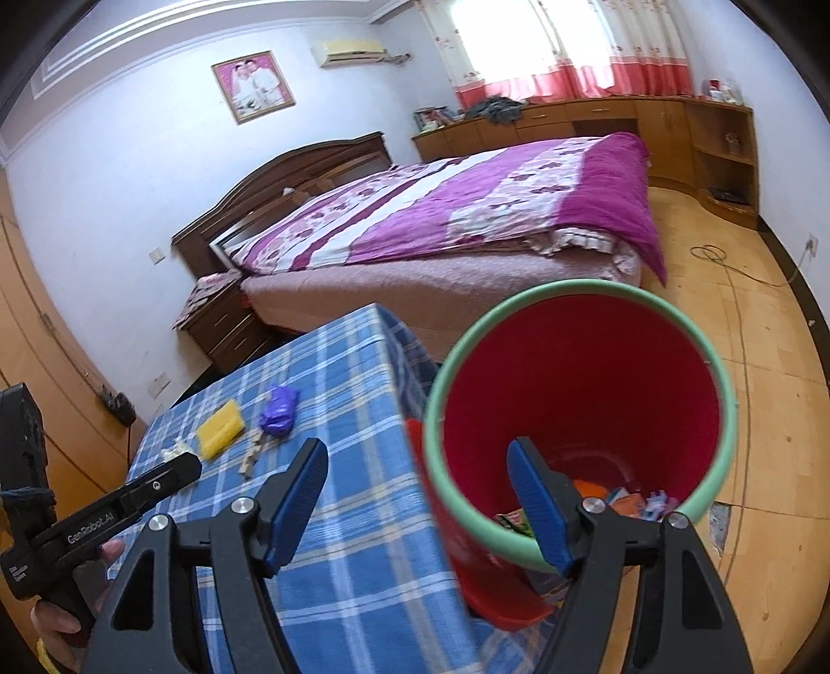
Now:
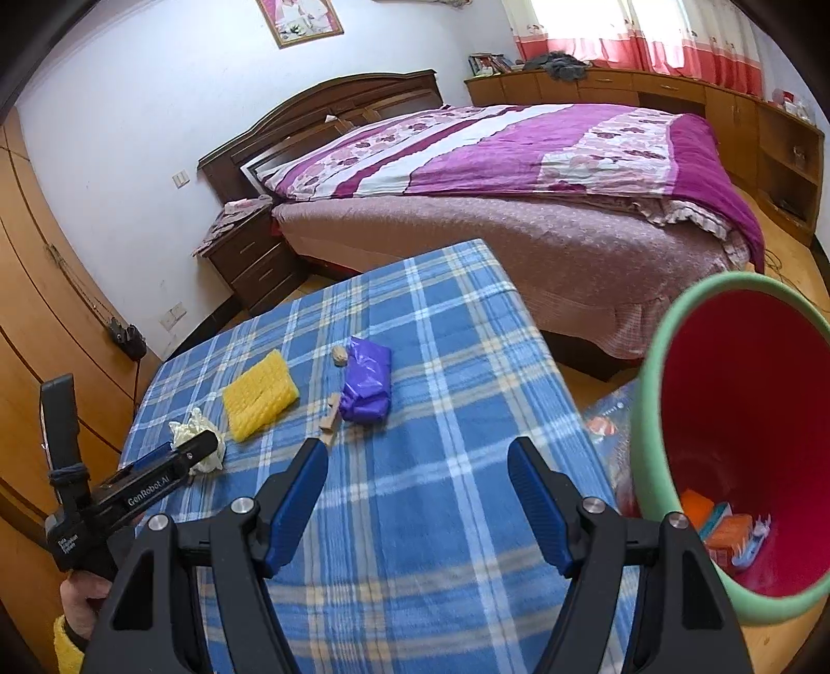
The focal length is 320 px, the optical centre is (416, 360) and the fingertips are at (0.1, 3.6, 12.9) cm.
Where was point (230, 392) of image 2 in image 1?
[202, 429]
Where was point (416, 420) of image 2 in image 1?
[306, 430]
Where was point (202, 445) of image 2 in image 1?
[186, 462]
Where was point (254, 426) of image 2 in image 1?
[217, 448]
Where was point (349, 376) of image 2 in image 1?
[268, 407]
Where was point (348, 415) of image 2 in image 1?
[267, 431]
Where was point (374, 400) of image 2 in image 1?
[280, 420]
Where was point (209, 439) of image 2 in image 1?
[190, 458]
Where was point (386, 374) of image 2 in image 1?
[292, 405]
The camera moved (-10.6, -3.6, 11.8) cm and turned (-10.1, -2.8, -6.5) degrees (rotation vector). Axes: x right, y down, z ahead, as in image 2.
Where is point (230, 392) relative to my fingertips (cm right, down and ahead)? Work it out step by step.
Same point in image 1: (202, 429)
Lens distortion: too large to triangulate
Depth ~ 28.3 cm
Right of the camera ~ -18.9 cm
Down from the camera ~ 3.2 cm
Offset = (right, down, depth) - fingertips = (-18.9, 3.2, 28.3) - (0.1, 3.6, 12.9) = (-19.0, -0.4, 15.4) cm
If I closed now, would that point be between the fingertips? no
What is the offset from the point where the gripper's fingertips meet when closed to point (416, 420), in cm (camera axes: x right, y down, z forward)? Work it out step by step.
Same point in image 1: (306, 430)
Lens distortion: too large to triangulate
Depth ~ 21.6 cm
Right of the camera = (x - centre x) * depth / focal length = (416 - 416) * 21.6 / 320 = 0.0 cm
Down from the camera = (y - centre y) * depth / focal length = (420 - 360) * 21.6 / 320 = 4.0 cm
Offset = (right, down, depth) - fingertips = (0.0, 4.0, 21.6) - (0.1, 3.6, 12.9) = (-0.1, 0.4, 8.7) cm
If I closed now, would that point be between the fingertips? no
